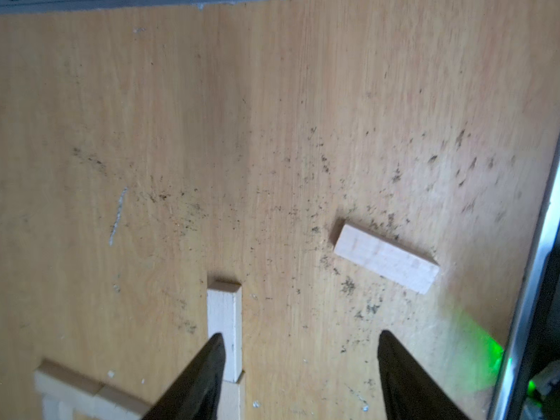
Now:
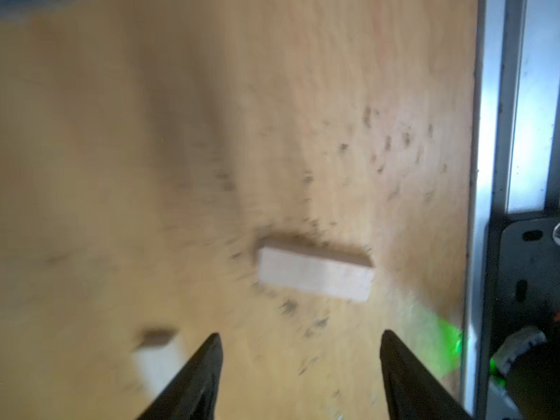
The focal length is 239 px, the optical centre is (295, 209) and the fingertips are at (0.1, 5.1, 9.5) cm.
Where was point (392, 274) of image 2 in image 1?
[450, 279]
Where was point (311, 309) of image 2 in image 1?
[367, 293]
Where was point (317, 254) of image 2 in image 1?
[391, 242]
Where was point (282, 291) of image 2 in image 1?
[345, 271]
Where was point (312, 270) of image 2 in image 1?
[384, 254]
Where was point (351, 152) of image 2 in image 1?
[439, 163]
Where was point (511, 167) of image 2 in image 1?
out of view
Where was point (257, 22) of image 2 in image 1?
[388, 45]
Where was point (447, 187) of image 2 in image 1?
[518, 212]
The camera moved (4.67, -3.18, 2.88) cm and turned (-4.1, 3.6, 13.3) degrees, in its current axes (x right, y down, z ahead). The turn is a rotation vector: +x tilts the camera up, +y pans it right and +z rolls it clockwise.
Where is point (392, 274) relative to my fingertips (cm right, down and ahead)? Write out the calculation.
In image 1: (450, 279)
Lens distortion: small
Without the rotation = (450, 279) rotated by (4.1, -3.6, -13.3) degrees = (437, 225)
Disparity in y = 225 - 274 = -49 px
Pixels from centre = 225 - 209 = 16 px
Depth = (focal length · move down - pixels from centre · move ahead) / disparity = (239 · (-3.18) - 16 · 2.88) / (-49) = (-760.02 - 46.08) / (-49) = -806.1 / (-49) = 16.5 cm
Right of the camera ≈ 6.7 cm
Down from the camera ≈ 4.2 cm
Offset = (right, down, depth) - fingertips = (6.7, 4.2, 16.5) - (0.1, 5.1, 9.5) = (6.6, -0.9, 7.0) cm
Between the fingers? no
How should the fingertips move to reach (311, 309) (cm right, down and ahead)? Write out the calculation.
In image 1: (367, 293)
Lens distortion: small
Without the rotation = (367, 293) rotated by (4.1, -3.6, -13.3) degrees = (364, 257)
Disparity in x = 364 - 311 = 53 px
Pixels from centre = 364 - 295 = 69 px
Depth = (focal length · move right - pixels from centre · move ahead) / disparity = (239 · 4.67 - 69 · 2.88) / 53 = (1116.13 - 198.72) / 53 = 917.41 / 53 = 17.3 cm
Right of the camera ≈ 1.2 cm
Down from the camera ≈ 6.8 cm
Offset = (right, down, depth) - fingertips = (1.2, 6.8, 17.3) - (0.1, 5.1, 9.5) = (1.1, 1.7, 7.8) cm
Between the fingers? no
